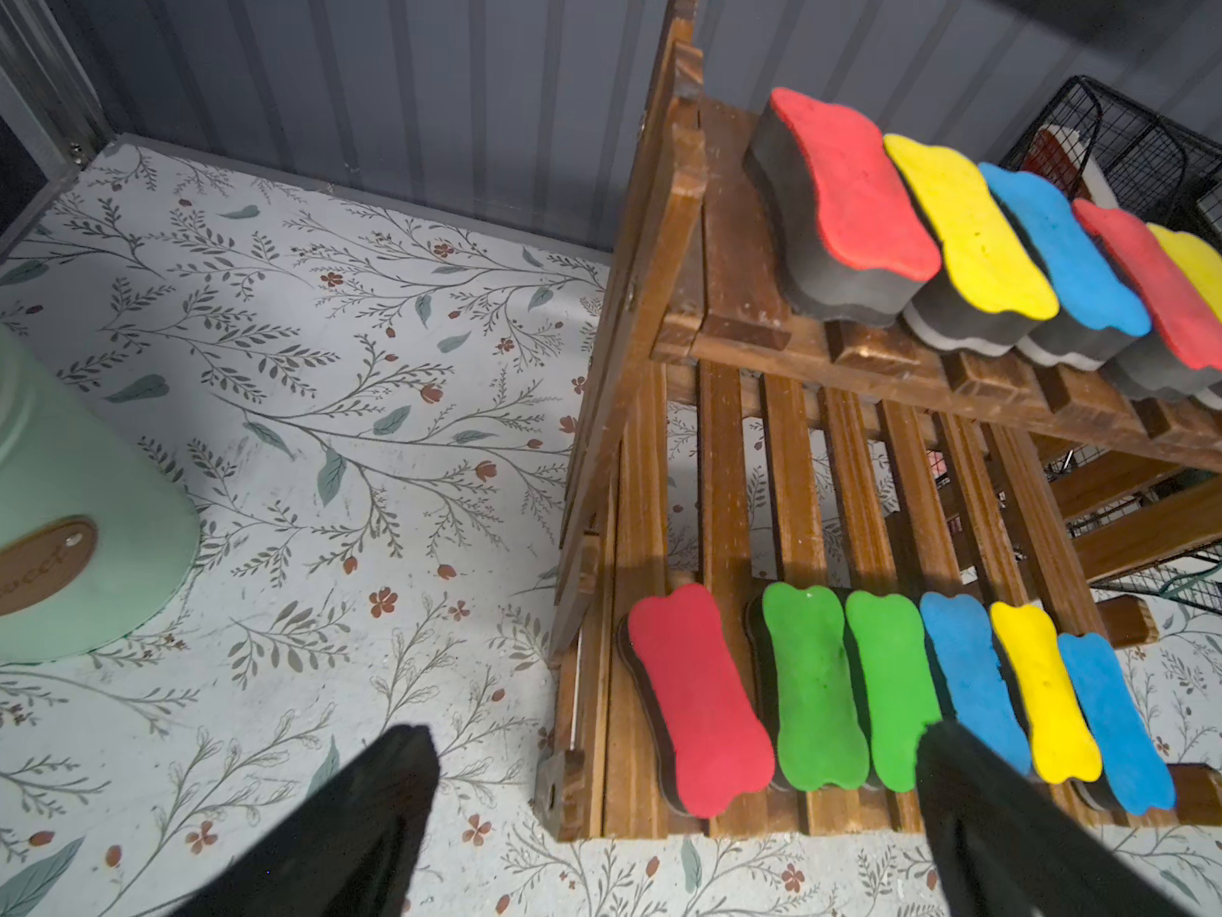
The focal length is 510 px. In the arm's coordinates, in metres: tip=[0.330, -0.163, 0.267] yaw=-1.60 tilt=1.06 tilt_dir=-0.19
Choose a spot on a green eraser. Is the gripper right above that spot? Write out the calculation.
Green eraser: at (811, 683)
Going straight down, the gripper lands at: (589, 776)
Offset right in the image: about 0.081 m
Offset up in the image: about 0.029 m
Image right, in the arm's axes = (cos(yaw), sin(yaw)) = (cos(-1.60), sin(-1.60)) = (-0.029, -1.000)
Image up, in the arm's axes = (-sin(yaw), cos(yaw)) = (1.000, -0.029)
Move = offset right * image right + offset up * image up = 0.081 * (-0.029, -1.000) + 0.029 * (1.000, -0.029) = (0.027, -0.082) m
Target = tip + move = (0.330, -0.163) + (0.027, -0.082) = (0.357, -0.245) m
Distance to move = sqrt(0.027^2 + (-0.082)^2) = 0.086 m
Lined up (within 0.02 m)? 0.086 >= 0.02, so no
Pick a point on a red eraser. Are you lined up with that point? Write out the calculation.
Red eraser: at (696, 698)
Going straight down, the gripper lands at: (589, 776)
Offset right in the image: about 0.033 m
Offset up in the image: about 0.023 m
Image right, in the arm's axes = (cos(yaw), sin(yaw)) = (cos(-1.60), sin(-1.60)) = (-0.029, -1.000)
Image up, in the arm's axes = (-sin(yaw), cos(yaw)) = (1.000, -0.029)
Move = offset right * image right + offset up * image up = 0.033 * (-0.029, -1.000) + 0.023 * (1.000, -0.029) = (0.022, -0.034) m
Target = tip + move = (0.330, -0.163) + (0.022, -0.034) = (0.352, -0.197) m
Distance to move = sqrt(0.022^2 + (-0.034)^2) = 0.040 m
Lined up (within 0.02 m)? 0.040 >= 0.02, so no
